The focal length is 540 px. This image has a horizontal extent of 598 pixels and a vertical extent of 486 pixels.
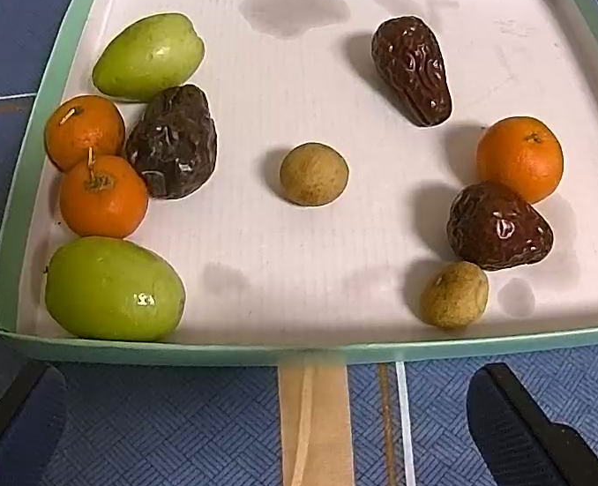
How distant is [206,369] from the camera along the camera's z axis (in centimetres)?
19.6

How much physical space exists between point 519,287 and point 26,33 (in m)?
0.30

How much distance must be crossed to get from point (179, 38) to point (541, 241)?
0.580ft

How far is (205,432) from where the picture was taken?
0.18m

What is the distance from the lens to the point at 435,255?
217 mm

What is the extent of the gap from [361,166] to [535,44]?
0.475ft

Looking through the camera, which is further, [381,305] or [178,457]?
[381,305]

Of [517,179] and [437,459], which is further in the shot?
[517,179]

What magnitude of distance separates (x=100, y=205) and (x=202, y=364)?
0.231ft

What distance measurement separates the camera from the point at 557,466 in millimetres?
74

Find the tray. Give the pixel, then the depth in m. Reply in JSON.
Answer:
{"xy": [571, 73], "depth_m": 0.270}

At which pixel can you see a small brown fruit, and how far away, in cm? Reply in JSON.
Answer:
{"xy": [312, 172], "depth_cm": 20.9}

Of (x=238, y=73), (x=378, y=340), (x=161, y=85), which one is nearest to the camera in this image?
(x=378, y=340)

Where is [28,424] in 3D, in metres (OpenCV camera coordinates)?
(-0.048, 0.033, 0.085)

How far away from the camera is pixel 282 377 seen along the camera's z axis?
19.6cm

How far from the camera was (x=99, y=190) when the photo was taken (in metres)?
0.19

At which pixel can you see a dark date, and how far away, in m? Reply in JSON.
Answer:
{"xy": [174, 140], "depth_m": 0.203}

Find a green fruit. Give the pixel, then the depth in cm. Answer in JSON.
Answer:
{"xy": [114, 288], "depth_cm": 17.3}

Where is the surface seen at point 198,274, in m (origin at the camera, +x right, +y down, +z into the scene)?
(-0.039, 0.013, 0.210)

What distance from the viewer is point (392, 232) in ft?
0.73

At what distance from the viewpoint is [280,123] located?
24.5cm
